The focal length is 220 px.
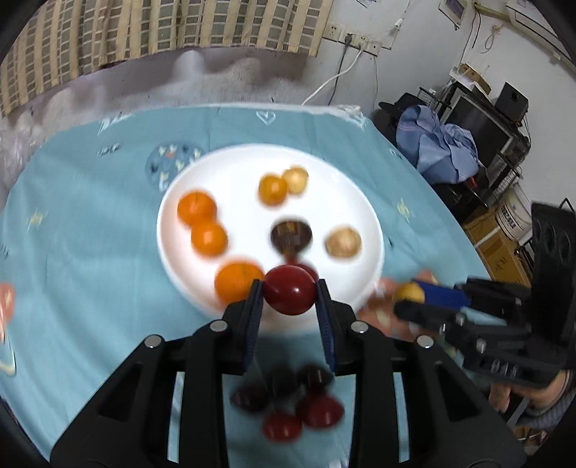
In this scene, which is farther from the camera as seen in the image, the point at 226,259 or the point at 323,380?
the point at 226,259

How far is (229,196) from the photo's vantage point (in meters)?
0.269

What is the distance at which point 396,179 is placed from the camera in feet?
1.233

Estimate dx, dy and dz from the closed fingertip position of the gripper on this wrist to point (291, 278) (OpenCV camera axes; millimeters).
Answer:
(2, -8, -11)

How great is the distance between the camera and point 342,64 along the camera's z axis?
2.677ft

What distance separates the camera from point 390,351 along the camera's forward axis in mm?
62

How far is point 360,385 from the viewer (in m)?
0.052

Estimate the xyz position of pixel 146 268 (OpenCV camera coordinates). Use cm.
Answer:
(-14.5, 4.0, 19.2)

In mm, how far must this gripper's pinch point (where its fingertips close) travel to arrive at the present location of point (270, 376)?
91

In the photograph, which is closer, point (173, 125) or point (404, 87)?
point (173, 125)

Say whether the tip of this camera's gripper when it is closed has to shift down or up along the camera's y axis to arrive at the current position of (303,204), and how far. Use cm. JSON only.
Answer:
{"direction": "up", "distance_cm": 6.7}

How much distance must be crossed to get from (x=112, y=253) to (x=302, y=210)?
24.0 cm

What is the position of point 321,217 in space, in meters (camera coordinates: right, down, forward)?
(0.043, -0.015, 0.283)

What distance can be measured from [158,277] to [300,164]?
23.8cm

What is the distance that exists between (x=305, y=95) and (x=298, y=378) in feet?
3.563

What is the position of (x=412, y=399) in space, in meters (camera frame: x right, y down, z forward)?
(0.040, 0.055, 0.047)

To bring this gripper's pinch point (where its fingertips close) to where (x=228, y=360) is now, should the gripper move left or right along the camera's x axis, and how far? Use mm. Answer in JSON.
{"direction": "left", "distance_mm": 20}

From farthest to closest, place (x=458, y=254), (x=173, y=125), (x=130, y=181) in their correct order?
(x=173, y=125) → (x=458, y=254) → (x=130, y=181)

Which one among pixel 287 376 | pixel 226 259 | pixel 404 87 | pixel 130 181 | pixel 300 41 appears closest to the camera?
pixel 287 376

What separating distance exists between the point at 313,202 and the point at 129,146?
12.60 inches

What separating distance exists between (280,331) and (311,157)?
24.1 centimetres

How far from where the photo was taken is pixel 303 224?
23.6 centimetres

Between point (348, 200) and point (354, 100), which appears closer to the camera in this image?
point (348, 200)

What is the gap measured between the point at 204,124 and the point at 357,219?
31.1 cm

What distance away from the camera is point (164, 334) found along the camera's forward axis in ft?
0.530

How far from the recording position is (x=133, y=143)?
0.290 meters

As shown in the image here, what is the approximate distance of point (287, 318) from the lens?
0.603ft
